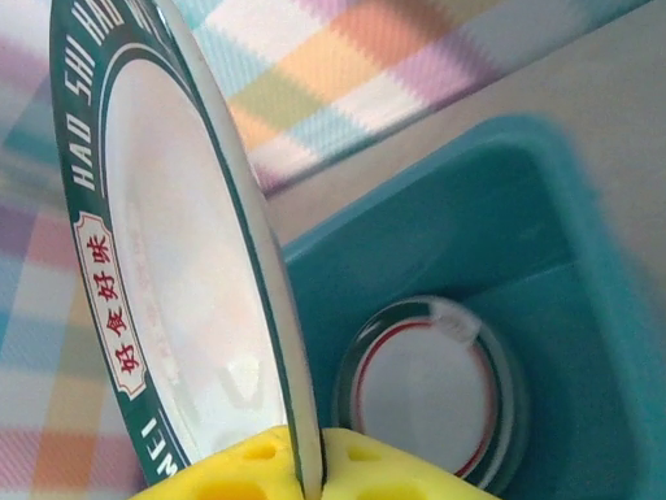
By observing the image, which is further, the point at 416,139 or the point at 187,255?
the point at 416,139

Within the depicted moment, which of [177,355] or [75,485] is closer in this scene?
[177,355]

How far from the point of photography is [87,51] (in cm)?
14.6

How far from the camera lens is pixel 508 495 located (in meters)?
0.404

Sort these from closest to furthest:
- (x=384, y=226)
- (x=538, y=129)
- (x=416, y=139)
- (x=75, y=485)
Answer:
1. (x=538, y=129)
2. (x=384, y=226)
3. (x=416, y=139)
4. (x=75, y=485)

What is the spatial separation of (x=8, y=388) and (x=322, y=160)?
59.7cm

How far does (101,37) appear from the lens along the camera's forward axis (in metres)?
0.137

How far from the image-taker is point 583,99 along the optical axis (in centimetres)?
46.8

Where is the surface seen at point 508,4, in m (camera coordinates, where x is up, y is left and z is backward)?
(0.219, -0.156, -0.469)

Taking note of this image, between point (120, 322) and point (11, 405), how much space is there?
0.713 m

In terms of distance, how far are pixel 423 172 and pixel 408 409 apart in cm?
22.8

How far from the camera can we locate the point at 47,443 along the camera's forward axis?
77.3 cm

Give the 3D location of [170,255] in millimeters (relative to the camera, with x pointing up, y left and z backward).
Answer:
(-2, 56, -174)

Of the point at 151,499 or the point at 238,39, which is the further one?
the point at 238,39

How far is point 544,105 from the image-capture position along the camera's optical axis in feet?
1.621

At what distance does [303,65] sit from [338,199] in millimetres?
183

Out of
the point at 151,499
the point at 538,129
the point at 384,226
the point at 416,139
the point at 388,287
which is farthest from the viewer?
the point at 416,139

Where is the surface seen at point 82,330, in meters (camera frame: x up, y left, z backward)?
(-0.140, 0.435, -0.855)

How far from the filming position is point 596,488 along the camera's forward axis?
0.366m

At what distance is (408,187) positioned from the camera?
0.344 metres

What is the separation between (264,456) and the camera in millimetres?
79

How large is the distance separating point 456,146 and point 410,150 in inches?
11.41

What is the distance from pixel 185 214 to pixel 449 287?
0.352 meters
